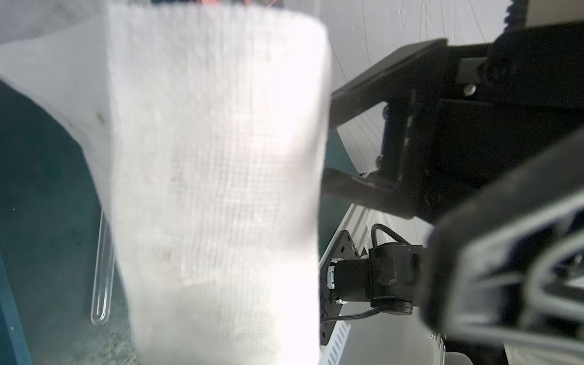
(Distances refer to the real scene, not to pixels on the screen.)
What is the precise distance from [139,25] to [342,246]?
0.51 meters

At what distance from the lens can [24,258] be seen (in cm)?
17.3

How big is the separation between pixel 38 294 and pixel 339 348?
1.352ft

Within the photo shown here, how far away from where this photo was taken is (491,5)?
48.1 cm

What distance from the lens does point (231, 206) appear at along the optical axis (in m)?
0.06

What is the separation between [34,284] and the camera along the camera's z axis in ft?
0.57

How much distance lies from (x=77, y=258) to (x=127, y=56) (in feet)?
0.72

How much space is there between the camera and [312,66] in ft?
0.21

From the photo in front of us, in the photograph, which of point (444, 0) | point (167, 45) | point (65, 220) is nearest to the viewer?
point (167, 45)

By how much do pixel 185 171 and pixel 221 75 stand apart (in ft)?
0.07

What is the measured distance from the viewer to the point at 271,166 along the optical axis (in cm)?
6.2

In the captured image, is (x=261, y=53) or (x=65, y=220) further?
(x=65, y=220)

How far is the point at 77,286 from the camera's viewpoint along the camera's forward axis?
19.4 centimetres

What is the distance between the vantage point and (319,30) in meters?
0.06

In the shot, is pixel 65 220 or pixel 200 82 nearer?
pixel 200 82

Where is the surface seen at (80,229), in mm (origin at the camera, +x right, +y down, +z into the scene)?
(-175, 36, 205)

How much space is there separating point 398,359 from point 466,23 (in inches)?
23.84

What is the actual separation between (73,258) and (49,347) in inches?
2.36

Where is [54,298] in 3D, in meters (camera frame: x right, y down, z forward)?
(-0.178, 0.081, 0.181)

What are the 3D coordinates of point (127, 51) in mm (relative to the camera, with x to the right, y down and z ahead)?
(-32, -24, 50)

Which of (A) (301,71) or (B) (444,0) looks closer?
(A) (301,71)

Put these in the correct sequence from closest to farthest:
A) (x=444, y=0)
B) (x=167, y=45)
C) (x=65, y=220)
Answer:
(x=167, y=45)
(x=65, y=220)
(x=444, y=0)

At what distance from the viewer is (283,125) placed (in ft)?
0.20
